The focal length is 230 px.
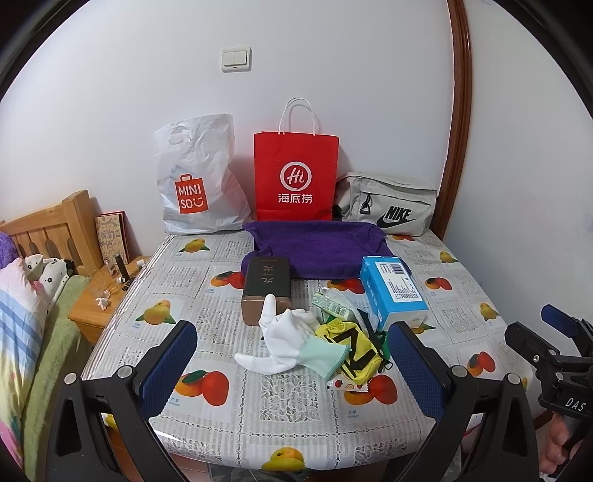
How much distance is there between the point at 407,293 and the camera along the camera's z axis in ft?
1.240

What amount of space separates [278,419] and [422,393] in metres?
0.245

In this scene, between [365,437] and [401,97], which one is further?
[401,97]

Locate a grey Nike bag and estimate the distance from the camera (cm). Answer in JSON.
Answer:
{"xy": [389, 208], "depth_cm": 63.9}

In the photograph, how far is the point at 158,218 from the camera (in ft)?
2.469

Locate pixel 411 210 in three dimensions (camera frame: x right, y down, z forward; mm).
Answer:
(378, -149, 646)

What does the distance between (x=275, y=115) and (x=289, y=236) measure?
384mm

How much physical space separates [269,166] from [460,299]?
1.991 feet

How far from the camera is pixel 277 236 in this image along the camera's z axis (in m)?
0.617

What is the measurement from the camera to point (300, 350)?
0.281 meters

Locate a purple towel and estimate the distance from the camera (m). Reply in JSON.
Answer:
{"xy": [315, 248], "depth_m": 0.588}

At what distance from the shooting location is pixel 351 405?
0.264 meters

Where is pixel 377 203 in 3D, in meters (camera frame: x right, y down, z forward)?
(0.255, -0.162, 0.639)

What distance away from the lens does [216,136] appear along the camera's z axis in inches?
18.61

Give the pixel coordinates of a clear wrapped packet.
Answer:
(331, 302)

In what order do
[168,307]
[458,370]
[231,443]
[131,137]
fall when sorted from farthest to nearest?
[131,137] → [168,307] → [231,443] → [458,370]

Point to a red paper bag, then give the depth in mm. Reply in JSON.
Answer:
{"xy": [296, 174], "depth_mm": 598}

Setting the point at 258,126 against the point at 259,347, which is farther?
the point at 258,126

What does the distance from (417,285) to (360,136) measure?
0.501 m

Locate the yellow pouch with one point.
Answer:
[352, 346]

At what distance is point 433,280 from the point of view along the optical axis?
0.500 m

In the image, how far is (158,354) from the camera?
7.4cm

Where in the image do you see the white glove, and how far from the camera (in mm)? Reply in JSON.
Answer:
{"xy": [286, 334], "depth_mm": 281}
